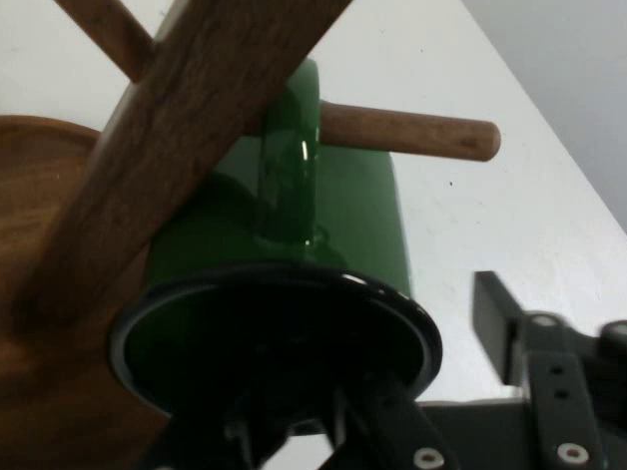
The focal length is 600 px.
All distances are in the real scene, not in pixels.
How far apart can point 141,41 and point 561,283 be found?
39.4 centimetres

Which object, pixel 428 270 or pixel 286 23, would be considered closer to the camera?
pixel 286 23

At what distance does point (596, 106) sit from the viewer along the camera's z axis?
581 mm

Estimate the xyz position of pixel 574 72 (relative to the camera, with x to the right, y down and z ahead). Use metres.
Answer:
(0.245, -0.153, 0.572)

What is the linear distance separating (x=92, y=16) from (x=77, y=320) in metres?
0.13

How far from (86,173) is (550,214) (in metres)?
0.41

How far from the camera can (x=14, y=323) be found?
214 mm

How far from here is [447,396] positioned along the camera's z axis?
0.33 m

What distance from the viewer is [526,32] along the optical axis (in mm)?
568

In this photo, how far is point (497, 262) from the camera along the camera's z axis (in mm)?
410

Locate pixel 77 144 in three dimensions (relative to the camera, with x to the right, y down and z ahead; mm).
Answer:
(-102, -39, 263)

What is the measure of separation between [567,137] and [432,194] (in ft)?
0.91

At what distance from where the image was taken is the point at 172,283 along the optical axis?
150 mm

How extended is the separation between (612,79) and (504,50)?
0.331 feet

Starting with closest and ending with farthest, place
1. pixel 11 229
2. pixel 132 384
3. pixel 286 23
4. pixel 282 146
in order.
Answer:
pixel 286 23, pixel 282 146, pixel 132 384, pixel 11 229

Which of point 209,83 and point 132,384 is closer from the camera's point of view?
point 209,83

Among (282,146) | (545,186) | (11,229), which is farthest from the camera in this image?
(545,186)

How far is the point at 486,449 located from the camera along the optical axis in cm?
10.2

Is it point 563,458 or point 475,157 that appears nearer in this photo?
point 563,458

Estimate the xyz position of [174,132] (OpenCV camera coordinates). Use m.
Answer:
(-0.032, -0.024, 0.140)

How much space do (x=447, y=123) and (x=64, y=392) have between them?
0.526ft

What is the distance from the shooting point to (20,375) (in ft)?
0.68

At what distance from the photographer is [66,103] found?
27.0 centimetres
